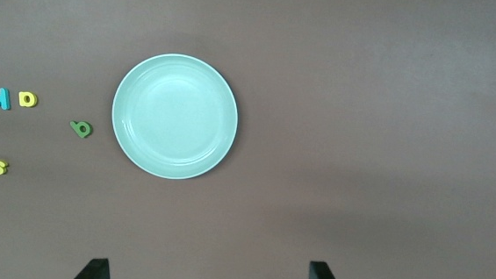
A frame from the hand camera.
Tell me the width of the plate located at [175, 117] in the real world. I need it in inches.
about 7.8 inches

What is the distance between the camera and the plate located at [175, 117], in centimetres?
about 55.8 centimetres

